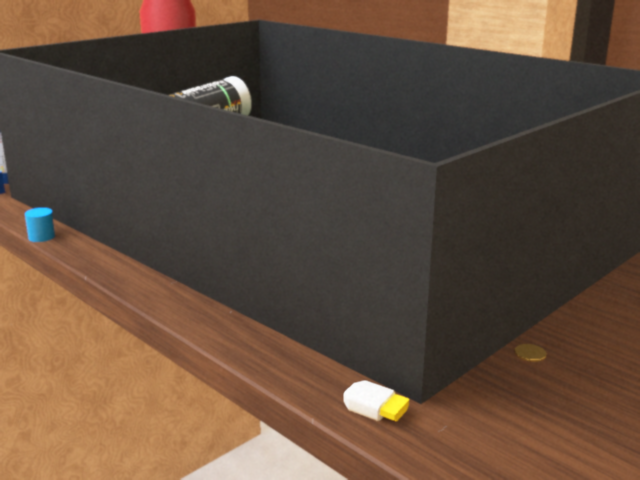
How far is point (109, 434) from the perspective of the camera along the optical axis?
143.5 cm

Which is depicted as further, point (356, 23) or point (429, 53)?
point (356, 23)

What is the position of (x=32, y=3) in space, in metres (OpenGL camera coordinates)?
(-0.415, 0.342, -1.111)

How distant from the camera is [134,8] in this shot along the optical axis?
1.23m

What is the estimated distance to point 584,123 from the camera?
59.4 centimetres

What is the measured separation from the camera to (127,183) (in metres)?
0.71

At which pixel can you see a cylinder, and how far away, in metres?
(40, 224), 0.778 metres

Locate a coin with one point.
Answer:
(530, 352)

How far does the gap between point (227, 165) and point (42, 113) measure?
0.30 metres

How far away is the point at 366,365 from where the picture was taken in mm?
554

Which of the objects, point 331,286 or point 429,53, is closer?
point 331,286

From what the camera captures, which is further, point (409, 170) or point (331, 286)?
point (331, 286)

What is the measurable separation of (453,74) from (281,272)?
1.382 ft

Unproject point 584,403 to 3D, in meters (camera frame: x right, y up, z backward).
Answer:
(0.182, -0.112, -0.529)

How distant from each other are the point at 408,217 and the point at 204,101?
46.6cm

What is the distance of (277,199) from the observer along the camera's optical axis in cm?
57.2

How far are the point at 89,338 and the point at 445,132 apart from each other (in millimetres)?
754

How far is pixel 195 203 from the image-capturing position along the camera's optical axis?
0.65 meters

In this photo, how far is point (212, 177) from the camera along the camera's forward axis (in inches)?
24.42
